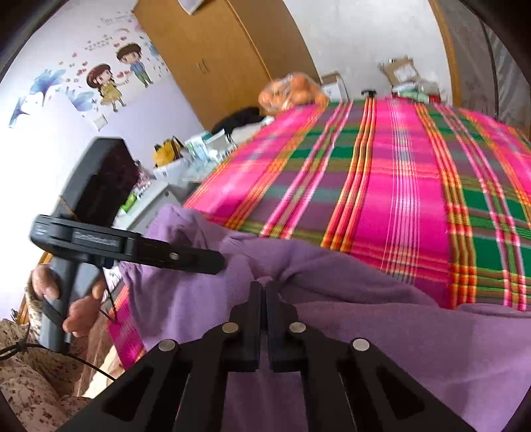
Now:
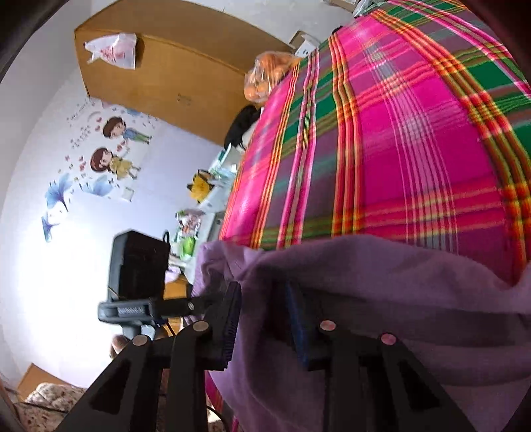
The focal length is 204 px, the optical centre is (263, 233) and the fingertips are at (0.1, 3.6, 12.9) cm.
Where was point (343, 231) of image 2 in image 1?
[331, 248]
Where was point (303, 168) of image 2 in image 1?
[305, 188]
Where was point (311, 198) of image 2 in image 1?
[305, 214]
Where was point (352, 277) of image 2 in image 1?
[332, 282]
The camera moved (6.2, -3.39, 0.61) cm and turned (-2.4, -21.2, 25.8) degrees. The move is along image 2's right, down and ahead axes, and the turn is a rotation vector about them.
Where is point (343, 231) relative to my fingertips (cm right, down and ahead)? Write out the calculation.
Same point in image 1: (331, 248)
Lens distortion: small
Corrected for the turn = (331, 248) rotated by (2.4, 21.2, -25.8) degrees = (427, 184)
Parallax in x = 427 - 343 = 84 px
Pixels from centre = 427 - 263 = 164 px
Depth = (focal length * move right - pixels from centre * move ahead) / parallax = (204 * 6.2 - 164 * 0.61) / 84 = (1264.8 - 100.04) / 84 = 1164.76 / 84 = 13.9 cm
Right of the camera ≈ 5.8 cm
Down from the camera ≈ -0.1 cm
Offset = (right, down, depth) - fingertips = (5.8, -0.1, 13.9) - (0.1, 3.6, 12.9) = (5.7, -3.7, 1.0) cm
Between the fingers? no
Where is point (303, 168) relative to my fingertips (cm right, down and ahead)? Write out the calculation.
Same point in image 1: (305, 188)
Lens distortion: small
Corrected for the turn = (305, 188) rotated by (2.4, 21.2, -25.8) degrees = (361, 138)
Parallax in x = 361 - 303 = 58 px
Pixels from centre = 361 - 263 = 98 px
Depth = (focal length * move right - pixels from centre * move ahead) / parallax = (204 * 6.2 - 98 * 0.61) / 58 = (1264.8 - 59.78) / 58 = 1205.02 / 58 = 20.8 cm
Right of the camera ≈ 4.3 cm
Down from the camera ≈ -6.9 cm
Offset = (right, down, depth) - fingertips = (4.3, -6.9, 20.8) - (0.1, 3.6, 12.9) = (4.2, -10.5, 7.9) cm
Between the fingers? no
